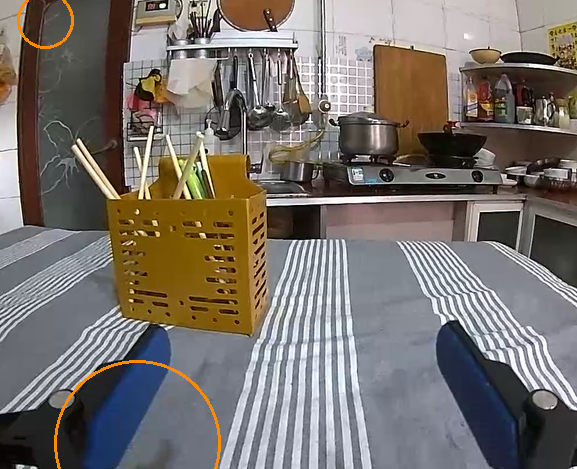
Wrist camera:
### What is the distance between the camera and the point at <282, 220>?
49.6 inches

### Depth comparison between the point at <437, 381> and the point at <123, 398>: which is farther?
the point at <437, 381>

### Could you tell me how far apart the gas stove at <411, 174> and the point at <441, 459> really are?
47.5 inches

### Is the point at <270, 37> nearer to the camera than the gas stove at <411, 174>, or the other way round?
the gas stove at <411, 174>

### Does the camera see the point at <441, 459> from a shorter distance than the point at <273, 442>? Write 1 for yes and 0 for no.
1

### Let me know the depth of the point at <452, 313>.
13.7 inches

